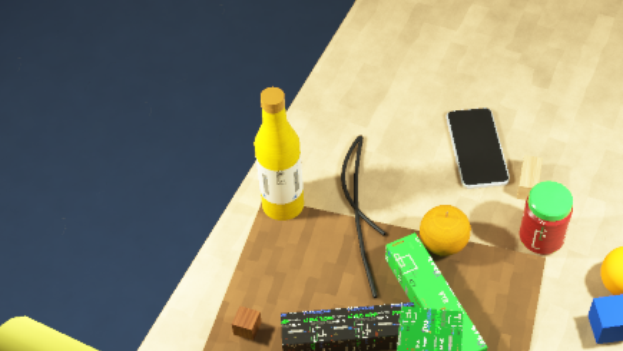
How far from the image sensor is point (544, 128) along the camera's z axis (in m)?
1.56

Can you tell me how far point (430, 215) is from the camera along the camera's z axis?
1402 millimetres

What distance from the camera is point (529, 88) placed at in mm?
1616

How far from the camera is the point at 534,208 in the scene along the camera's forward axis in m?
1.36

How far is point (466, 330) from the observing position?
1318 mm

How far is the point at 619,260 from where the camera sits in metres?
1.34

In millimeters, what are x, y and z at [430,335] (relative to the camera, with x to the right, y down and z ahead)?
(133, 179, 1154)

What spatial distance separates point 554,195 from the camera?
1.37 meters

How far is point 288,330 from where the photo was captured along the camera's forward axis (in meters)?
1.33

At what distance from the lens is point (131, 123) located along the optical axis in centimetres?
269.2
